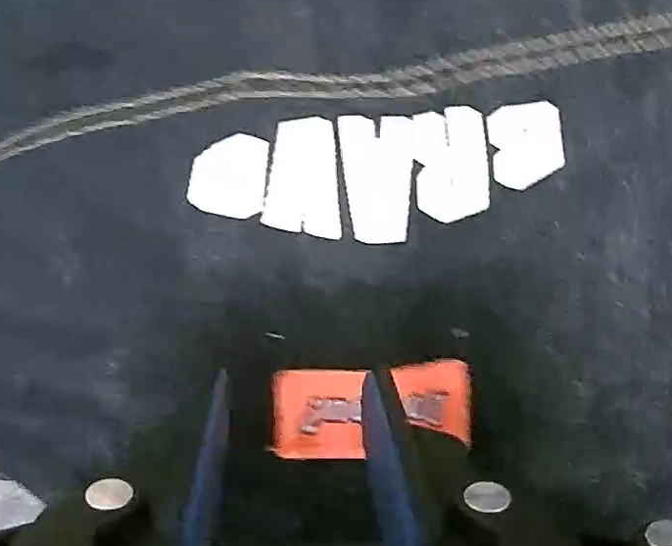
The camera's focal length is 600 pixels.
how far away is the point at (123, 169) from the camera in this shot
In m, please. approx. 0.18 metres
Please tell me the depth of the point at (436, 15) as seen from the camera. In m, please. approx. 0.17 metres
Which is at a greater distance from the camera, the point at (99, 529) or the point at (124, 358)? the point at (124, 358)
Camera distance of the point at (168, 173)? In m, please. approx. 0.18 metres
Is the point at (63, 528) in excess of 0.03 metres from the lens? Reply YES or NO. YES
